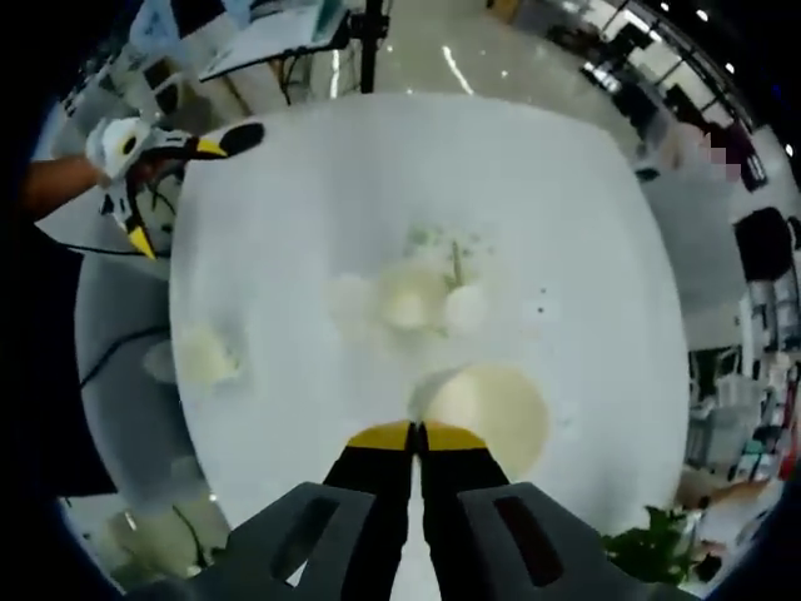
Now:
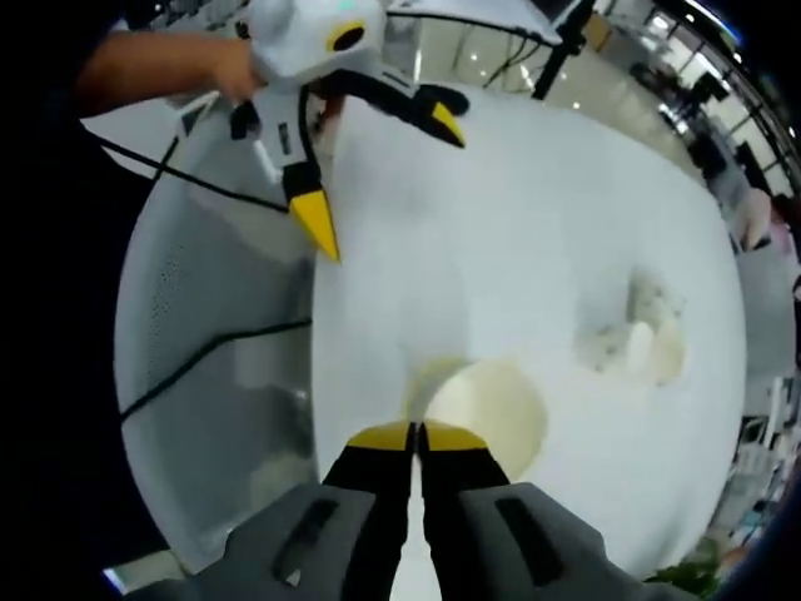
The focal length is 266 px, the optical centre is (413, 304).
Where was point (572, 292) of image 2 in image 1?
[330, 261]
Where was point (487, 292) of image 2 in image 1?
[256, 279]
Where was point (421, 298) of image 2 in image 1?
[217, 293]
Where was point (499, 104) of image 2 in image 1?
[294, 118]
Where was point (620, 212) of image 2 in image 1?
[409, 171]
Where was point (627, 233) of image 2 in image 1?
[416, 189]
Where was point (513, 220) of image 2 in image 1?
[280, 218]
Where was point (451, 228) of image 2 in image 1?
[235, 240]
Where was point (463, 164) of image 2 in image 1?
[250, 186]
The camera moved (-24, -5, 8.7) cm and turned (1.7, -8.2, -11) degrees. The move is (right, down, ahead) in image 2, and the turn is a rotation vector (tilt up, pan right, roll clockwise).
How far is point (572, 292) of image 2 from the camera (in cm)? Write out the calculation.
In image 1: (330, 261)
Lens distortion: too large to triangulate
Depth ~ 27.7 cm
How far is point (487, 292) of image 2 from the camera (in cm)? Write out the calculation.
In image 1: (256, 279)
Lens distortion: too large to triangulate
Depth ~ 26.9 cm
